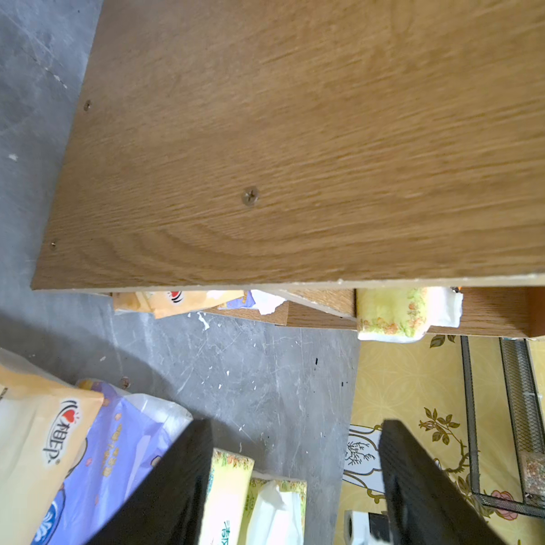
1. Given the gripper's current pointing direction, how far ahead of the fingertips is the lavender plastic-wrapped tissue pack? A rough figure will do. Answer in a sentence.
The axial distance from the jaws to the lavender plastic-wrapped tissue pack is 7 cm.
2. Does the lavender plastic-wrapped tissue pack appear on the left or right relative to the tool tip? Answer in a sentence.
The lateral correction needed for the lavender plastic-wrapped tissue pack is to the left.
